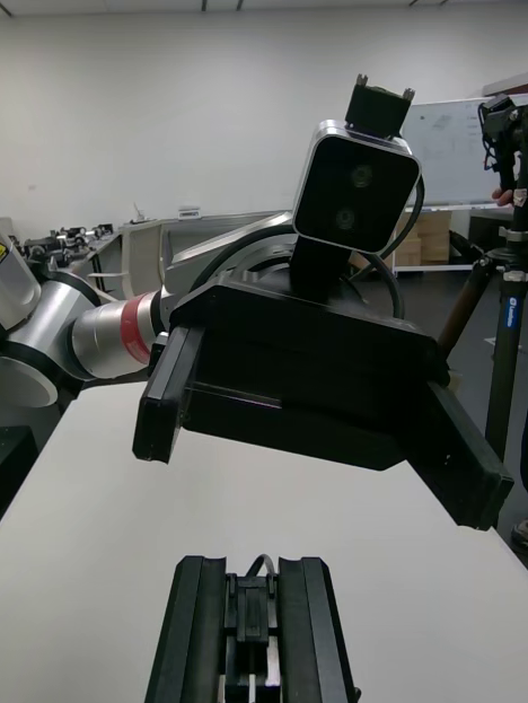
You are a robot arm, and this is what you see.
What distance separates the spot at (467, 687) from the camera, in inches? 16.7 inches or so.
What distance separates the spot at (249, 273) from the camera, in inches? 9.0 inches or so.
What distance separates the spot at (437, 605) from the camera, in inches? 20.0 inches or so.
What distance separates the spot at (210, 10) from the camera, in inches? 159.9 inches or so.
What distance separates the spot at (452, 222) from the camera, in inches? 204.9 inches or so.
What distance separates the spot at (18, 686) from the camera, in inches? 17.5 inches or so.
